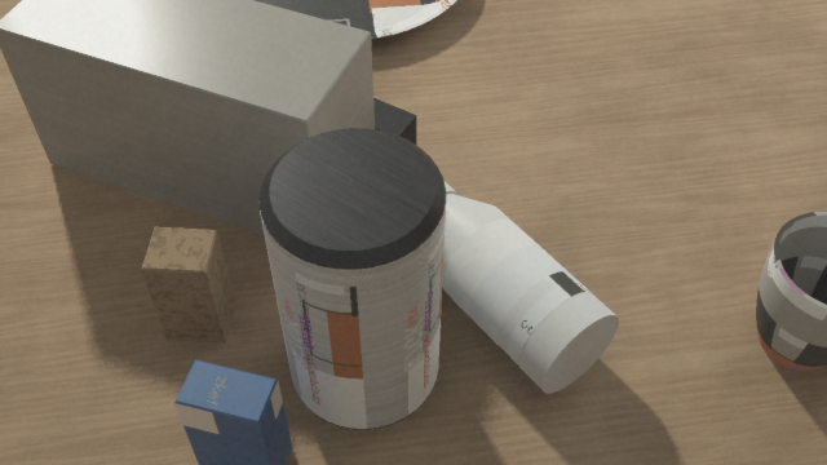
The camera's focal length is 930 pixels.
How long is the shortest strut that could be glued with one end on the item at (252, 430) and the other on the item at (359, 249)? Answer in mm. 17
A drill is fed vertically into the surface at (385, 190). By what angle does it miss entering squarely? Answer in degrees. 0
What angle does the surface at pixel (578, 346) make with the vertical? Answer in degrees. 0
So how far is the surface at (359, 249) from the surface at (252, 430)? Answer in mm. 87
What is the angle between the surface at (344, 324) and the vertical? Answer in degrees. 0
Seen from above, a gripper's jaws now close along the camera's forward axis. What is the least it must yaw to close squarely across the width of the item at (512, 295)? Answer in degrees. 52
